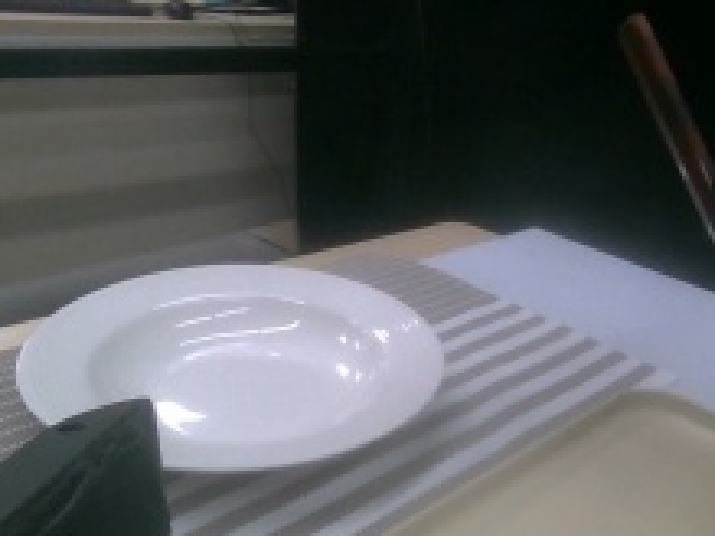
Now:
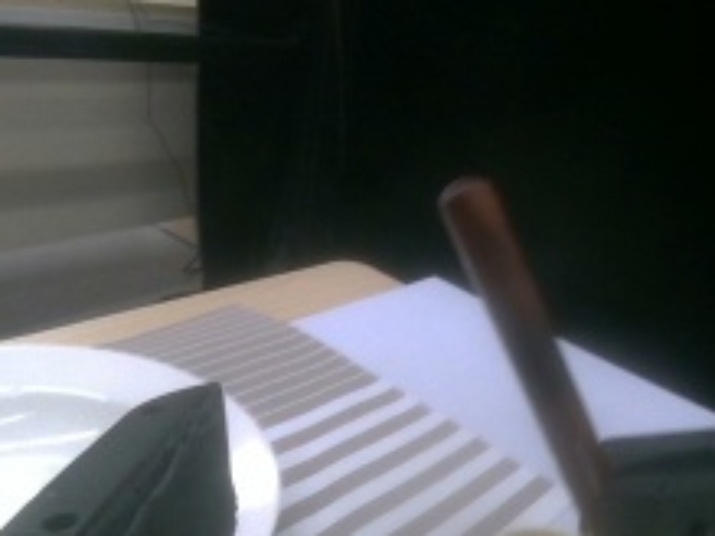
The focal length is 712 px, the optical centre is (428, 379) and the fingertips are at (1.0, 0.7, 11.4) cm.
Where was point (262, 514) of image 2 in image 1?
[431, 378]
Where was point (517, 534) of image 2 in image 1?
[632, 393]
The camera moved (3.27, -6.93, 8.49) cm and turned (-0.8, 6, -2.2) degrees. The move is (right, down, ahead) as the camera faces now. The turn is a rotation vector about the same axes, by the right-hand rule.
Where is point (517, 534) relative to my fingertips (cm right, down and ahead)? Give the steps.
Same point in image 1: (632, 393)
Lens distortion: small
Without the rotation = (632, 393) rotated by (0.8, -6, 2.2) degrees = (553, 389)
Parallax in y = 389 − 534 = -145 px
Pixels from centre = 389 − 379 = 10 px
Depth = (focal length × move down − pixels from centre × move ahead) ÷ parallax = (712 × (-6.93) − 10 × 8.49) ÷ (-145) = (-4934.16 − 84.9) ÷ (-145) = -5019.06 ÷ (-145) = 34.6 cm
Right of the camera = (x − centre x) × depth ÷ focal length = (517 − 428) × 34.6 ÷ 712 = 4.3 cm
Down from the camera = (y − centre y) × depth ÷ focal length = (534 − 379) × 34.6 ÷ 712 = 7.5 cm
From the fingertips = (right, down, depth) − fingertips = (4.3, 7.5, 34.6) − (1.0, 0.7, 11.4) = (3.3, 6.8, 23.2) cm
Is that point where the fingertips would close? no
